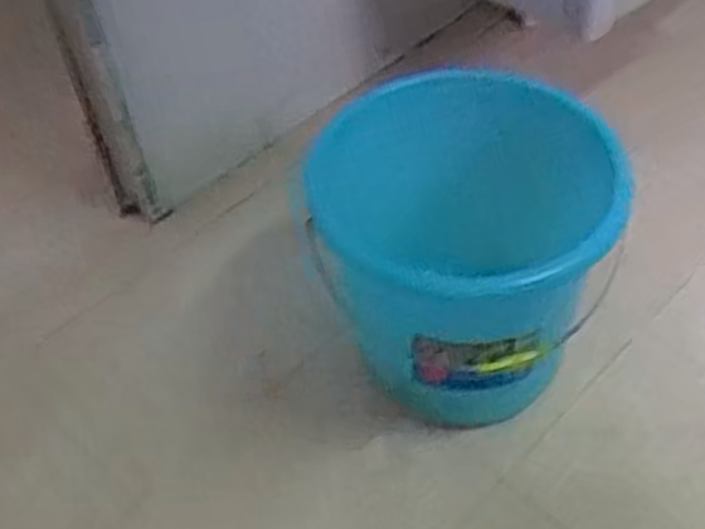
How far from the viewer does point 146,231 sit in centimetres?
139.1

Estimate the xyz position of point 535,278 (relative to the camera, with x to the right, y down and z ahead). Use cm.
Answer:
(18.9, 1.5, 90.2)

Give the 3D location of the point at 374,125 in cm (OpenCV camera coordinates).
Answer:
(2.5, -15.7, 98.5)

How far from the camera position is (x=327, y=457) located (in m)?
1.089

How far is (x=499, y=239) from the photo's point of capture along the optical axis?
0.939m

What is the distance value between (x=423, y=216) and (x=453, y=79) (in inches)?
6.48

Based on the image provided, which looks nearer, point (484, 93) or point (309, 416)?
point (484, 93)

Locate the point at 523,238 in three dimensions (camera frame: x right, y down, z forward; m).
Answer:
(0.183, -0.028, 0.939)

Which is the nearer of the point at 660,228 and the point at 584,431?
the point at 584,431

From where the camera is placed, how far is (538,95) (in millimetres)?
1000

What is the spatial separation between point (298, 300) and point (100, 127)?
39.2cm

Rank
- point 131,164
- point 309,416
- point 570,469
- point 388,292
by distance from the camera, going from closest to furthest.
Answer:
1. point 388,292
2. point 570,469
3. point 309,416
4. point 131,164

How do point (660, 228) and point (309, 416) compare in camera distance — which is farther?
point (660, 228)

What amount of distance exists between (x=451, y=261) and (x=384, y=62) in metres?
0.715

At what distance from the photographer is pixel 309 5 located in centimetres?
128.7

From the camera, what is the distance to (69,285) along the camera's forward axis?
4.611 ft

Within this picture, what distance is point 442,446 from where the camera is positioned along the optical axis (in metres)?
1.077

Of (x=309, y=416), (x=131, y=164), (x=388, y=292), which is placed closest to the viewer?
(x=388, y=292)

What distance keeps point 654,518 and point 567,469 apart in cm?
10.9

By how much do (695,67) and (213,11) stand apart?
0.890 meters

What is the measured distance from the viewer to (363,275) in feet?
2.981

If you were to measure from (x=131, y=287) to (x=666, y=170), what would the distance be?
88.4cm

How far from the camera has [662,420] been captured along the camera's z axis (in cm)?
107.7
